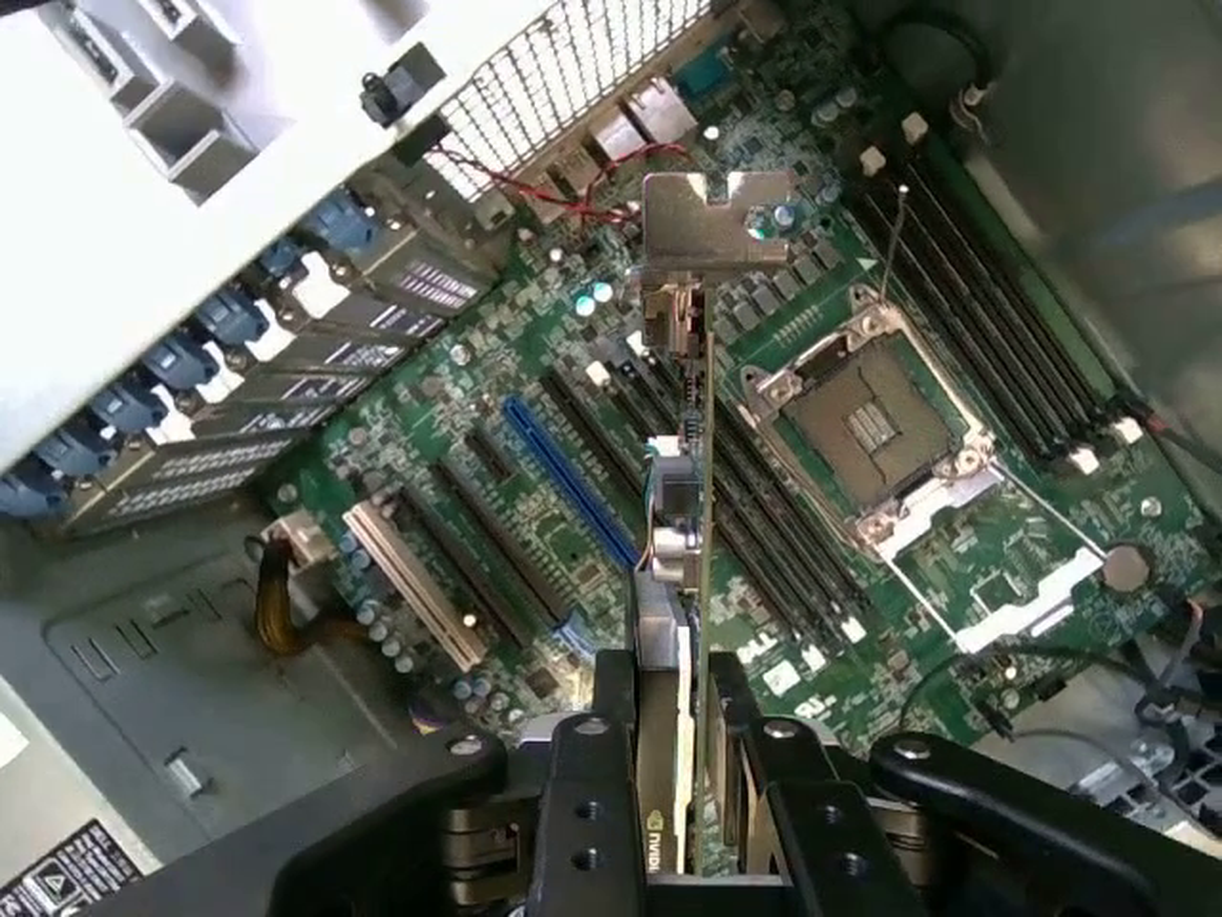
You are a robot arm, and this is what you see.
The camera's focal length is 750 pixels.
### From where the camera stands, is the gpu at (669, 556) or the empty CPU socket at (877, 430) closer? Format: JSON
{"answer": "gpu"}

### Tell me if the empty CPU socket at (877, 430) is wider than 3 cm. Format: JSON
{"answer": true}

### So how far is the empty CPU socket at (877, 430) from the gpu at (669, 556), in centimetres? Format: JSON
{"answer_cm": 19.1}

